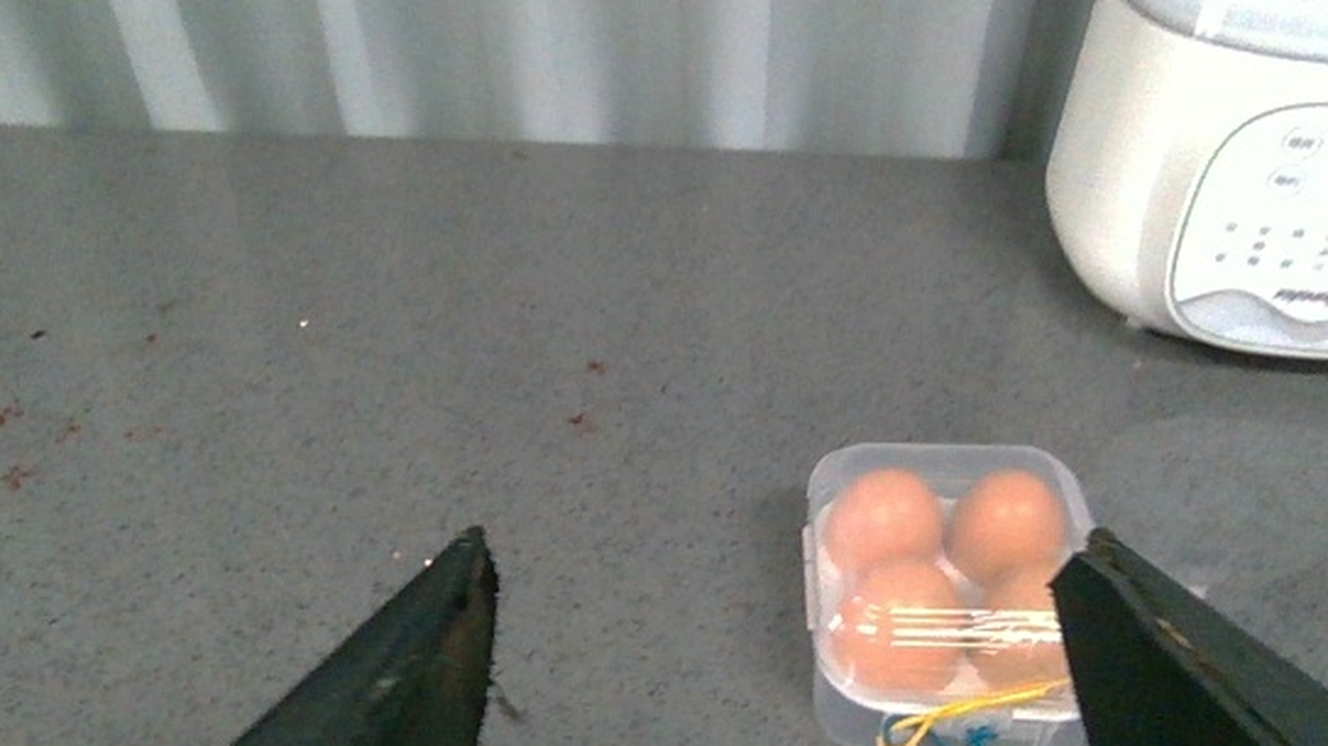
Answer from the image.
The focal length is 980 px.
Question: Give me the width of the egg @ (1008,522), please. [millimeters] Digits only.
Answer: 40

